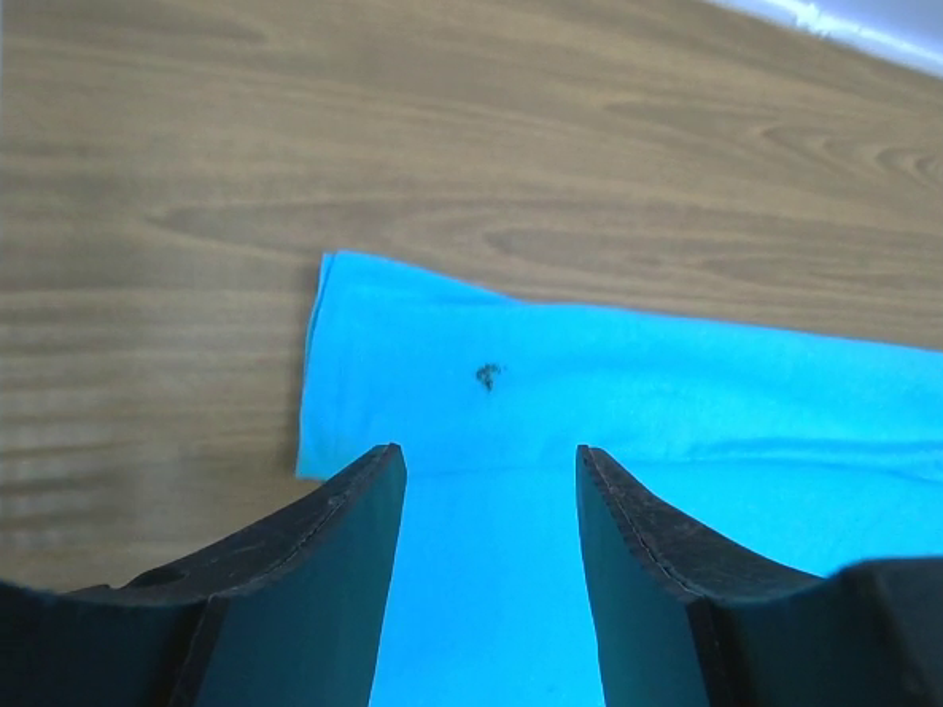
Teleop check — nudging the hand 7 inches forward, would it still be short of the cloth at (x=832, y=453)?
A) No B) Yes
A
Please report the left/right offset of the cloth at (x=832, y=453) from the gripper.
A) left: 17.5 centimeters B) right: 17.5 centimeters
B
